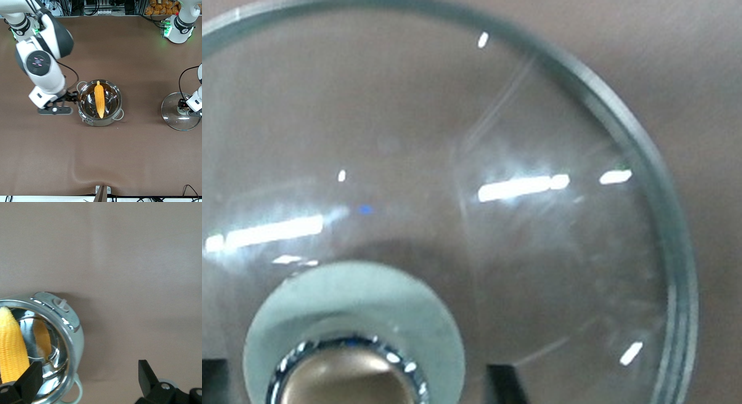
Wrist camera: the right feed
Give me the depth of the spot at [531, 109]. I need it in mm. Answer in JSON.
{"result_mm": 227}
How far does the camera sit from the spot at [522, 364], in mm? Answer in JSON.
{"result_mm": 244}
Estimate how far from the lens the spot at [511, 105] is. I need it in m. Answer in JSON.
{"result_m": 0.225}
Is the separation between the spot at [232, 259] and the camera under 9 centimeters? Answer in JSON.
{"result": false}
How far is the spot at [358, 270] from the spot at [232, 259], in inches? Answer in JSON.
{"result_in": 2.5}
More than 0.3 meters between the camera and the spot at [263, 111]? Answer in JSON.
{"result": false}
